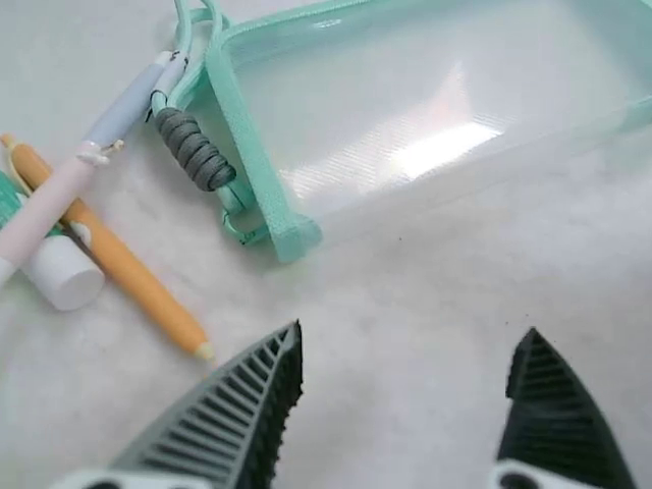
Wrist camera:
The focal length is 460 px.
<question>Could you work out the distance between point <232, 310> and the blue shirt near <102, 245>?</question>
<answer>There isn't a blue shirt in this view.</answer>
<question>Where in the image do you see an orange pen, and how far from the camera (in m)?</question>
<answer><123, 269>, 0.179 m</answer>
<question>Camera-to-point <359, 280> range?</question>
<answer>Estimated at 0.182 m.</answer>
